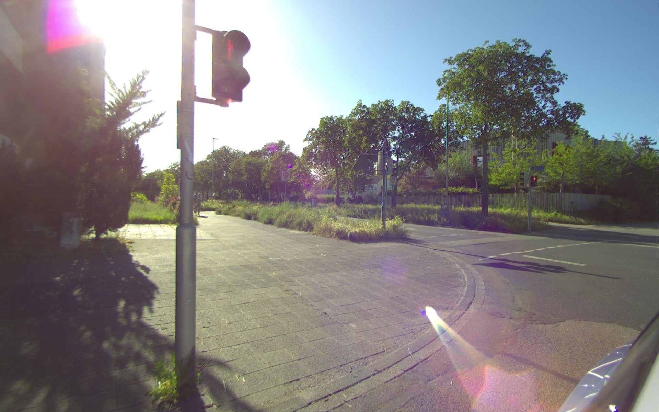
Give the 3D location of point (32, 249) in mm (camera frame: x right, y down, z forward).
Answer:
(-6150, 955, 7167)

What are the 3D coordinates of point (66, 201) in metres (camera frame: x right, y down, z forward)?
(-6.27, -0.02, 8.26)

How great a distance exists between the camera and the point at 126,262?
6.79 meters

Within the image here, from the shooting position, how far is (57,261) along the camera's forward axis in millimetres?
6659

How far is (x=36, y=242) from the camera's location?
299 inches

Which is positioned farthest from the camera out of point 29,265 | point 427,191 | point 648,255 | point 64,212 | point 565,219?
point 427,191

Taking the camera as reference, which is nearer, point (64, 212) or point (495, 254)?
point (64, 212)

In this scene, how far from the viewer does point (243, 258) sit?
7.75m

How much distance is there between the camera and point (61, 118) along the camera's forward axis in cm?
859

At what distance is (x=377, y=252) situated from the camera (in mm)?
9113

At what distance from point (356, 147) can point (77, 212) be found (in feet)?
95.0

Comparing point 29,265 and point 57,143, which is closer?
point 29,265

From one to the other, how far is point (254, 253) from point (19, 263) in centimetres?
446

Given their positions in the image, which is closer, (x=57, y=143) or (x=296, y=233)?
(x=57, y=143)

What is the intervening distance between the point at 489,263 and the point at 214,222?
1240 cm

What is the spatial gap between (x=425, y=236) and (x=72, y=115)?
12.0m

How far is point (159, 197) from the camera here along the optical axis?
2123 cm

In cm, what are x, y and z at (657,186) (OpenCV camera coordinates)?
(3317, -148, 3398)

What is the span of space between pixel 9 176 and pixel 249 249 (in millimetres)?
5434

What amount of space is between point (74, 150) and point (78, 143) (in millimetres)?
449

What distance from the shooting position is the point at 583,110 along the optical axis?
19.7 metres

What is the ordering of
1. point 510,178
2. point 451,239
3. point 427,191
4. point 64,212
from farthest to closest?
1. point 427,191
2. point 510,178
3. point 451,239
4. point 64,212

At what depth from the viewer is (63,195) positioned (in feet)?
26.8
